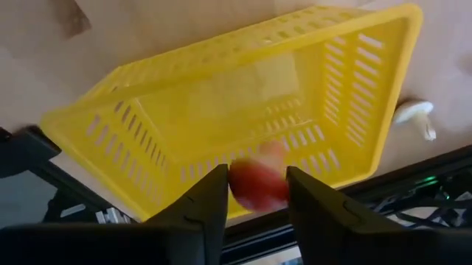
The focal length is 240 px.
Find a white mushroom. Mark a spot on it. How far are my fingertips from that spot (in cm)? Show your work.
Where the fingertips would meet: pixel (261, 174), depth ≈ 10.9 cm
White mushroom: pixel (415, 116), depth ≈ 19.3 cm
Ahead = object depth − fingertip depth = 19.3 − 10.9 = 8.4 cm
Right of the fingertips ≈ 13.3 cm
Down from the fingertips ≈ -3.3 cm
Total distance = √(ahead² + right² + down²) = √(8.4² + 13.3² + (-3.3)²) = 16.1 cm
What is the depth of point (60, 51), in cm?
12.5
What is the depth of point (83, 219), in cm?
22.0
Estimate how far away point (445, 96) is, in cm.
20.9
